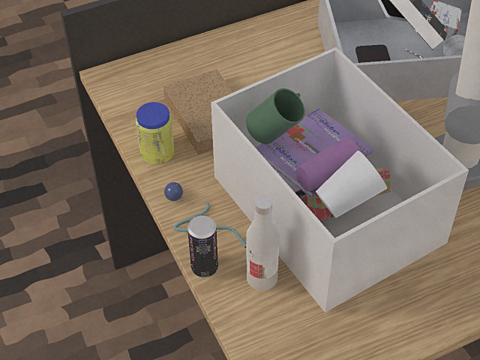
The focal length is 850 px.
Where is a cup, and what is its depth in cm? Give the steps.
Location: (351, 185)
Edges: (325, 204), (374, 168)
Size in pixels = √((374 − 325)² + (204 − 168)²) = 61 px
Actual size ≈ 10.7 cm
Depth = focal length × actual size / size in pixels = 850 × 10.7 / 61 = 149.1 cm
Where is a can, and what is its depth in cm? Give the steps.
Location: (202, 246)
Edges: (189, 247), (217, 245)
Size in pixels = √((217 − 189)² + (247 − 245)²) = 28 px
Actual size ≈ 5.2 cm
Depth = focal length × actual size / size in pixels = 850 × 5.2 / 28 = 157.9 cm
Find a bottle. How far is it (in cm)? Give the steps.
Location: (262, 247)
Edges: (247, 243), (278, 243)
Size in pixels = 278 − 247 = 31 px
Actual size ≈ 5.7 cm
Depth = focal length × actual size / size in pixels = 850 × 5.7 / 31 = 156.3 cm
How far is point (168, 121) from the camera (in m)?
1.77
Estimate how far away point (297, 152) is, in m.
1.67
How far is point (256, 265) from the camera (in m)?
1.57
